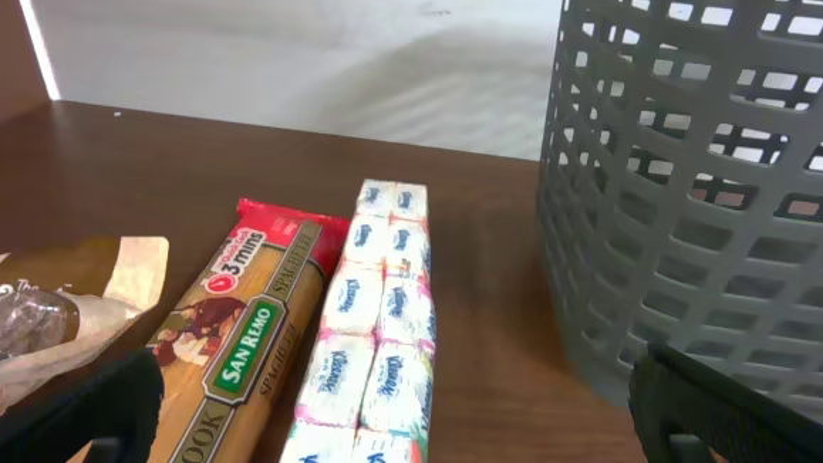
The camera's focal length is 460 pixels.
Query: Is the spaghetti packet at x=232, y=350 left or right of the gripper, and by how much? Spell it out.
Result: Left one hundred millimetres.
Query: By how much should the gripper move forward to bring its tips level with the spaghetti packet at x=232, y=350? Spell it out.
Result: One hundred twenty-nine millimetres.
